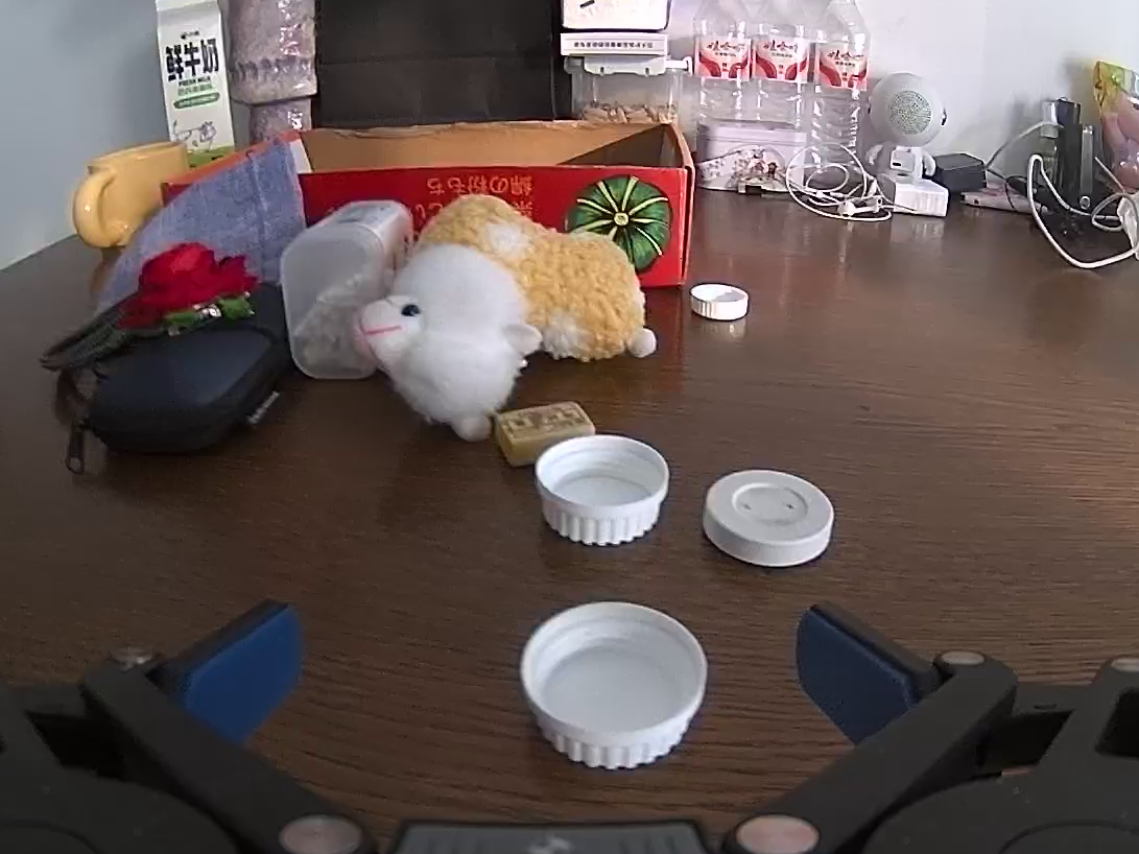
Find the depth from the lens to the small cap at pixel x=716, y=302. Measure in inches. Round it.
16
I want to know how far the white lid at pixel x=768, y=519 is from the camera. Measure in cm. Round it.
23
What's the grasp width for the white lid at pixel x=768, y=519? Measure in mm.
40
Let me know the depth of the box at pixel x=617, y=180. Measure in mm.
409
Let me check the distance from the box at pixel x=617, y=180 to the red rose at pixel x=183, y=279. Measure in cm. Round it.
23
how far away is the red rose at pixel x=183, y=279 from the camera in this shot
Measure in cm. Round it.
30
